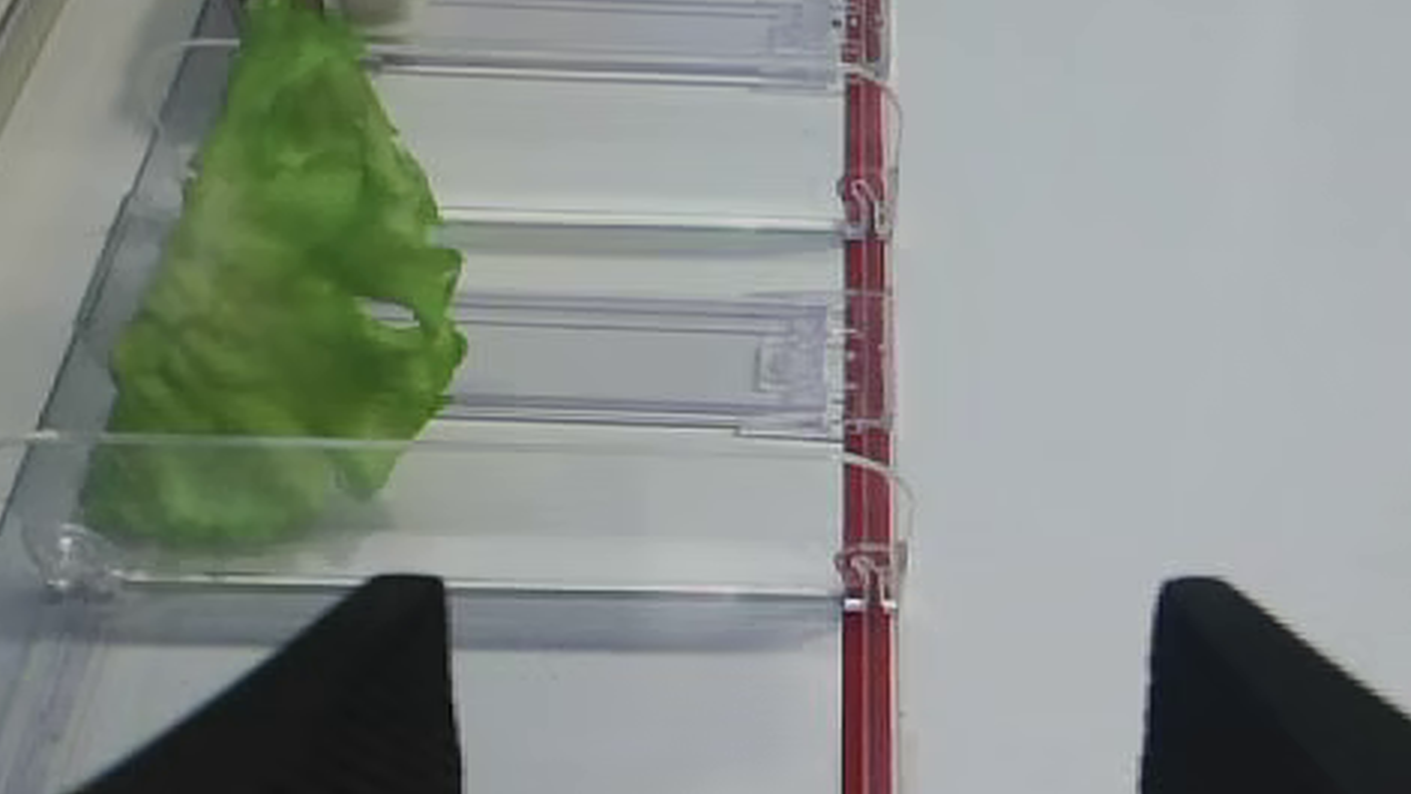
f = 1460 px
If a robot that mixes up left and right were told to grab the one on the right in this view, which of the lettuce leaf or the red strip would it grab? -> the lettuce leaf
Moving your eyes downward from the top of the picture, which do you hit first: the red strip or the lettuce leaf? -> the lettuce leaf
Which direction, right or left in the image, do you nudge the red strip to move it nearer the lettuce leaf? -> left
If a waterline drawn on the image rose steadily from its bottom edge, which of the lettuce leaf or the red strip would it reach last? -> the lettuce leaf
